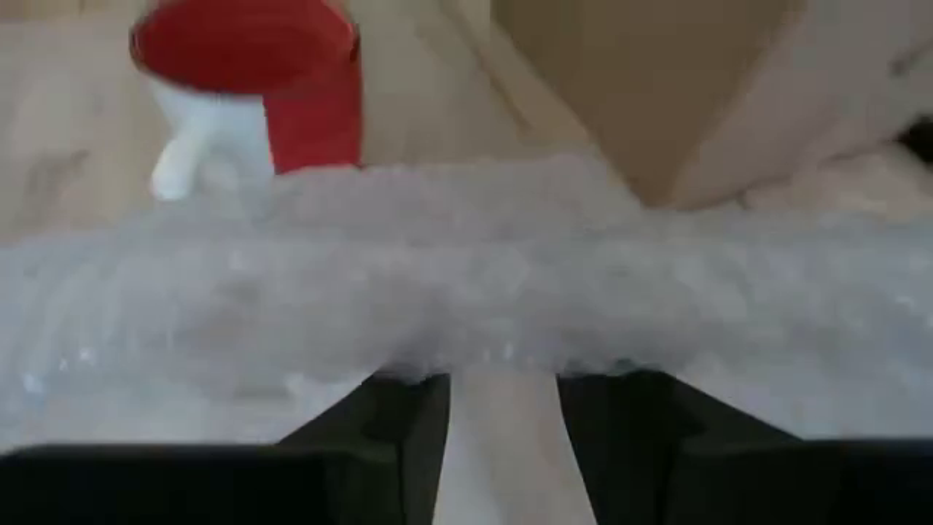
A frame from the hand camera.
gripper to the handle: go left or go right? Tell me briefly.
=> Going by the photo, left.
how much do i slide the jaws over and up or down so they're lined up on the red mug
I need it in millimetres. A rough figure will do. Tell me briefly.
=> Just 110 millimeters left and 66 millimeters up.
Forward distance along the gripper's pointing direction, fingertips to the red mug in millimetres? A rough figure will do. Answer in a sentence.
=> That'd be 137 millimeters.
